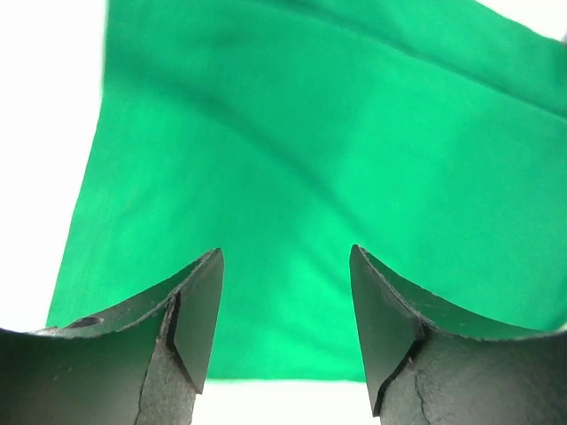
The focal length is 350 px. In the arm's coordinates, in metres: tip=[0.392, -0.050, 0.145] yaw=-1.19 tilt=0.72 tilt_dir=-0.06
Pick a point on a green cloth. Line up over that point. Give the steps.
Green cloth: at (282, 133)
Where the gripper would land: (226, 200)
Gap right in the image ≈ 0.046 m
Gap up in the image ≈ 0.050 m
Image right, in the arm's axes = (cos(yaw), sin(yaw)) = (cos(-1.19), sin(-1.19)) = (0.372, -0.928)
Image up, in the arm's axes = (-sin(yaw), cos(yaw)) = (0.928, 0.372)
Move = gap right × image right + gap up × image up = 0.046 × (0.372, -0.928) + 0.050 × (0.928, 0.372) = (0.064, -0.024) m
New position = tip + move = (0.392, -0.050) + (0.064, -0.024) = (0.456, -0.074) m
Distance to move = √(0.064² + (-0.024)²) = 0.068 m
Lined up already (within 0.02 m)? 0.068 ≥ 0.02, so no
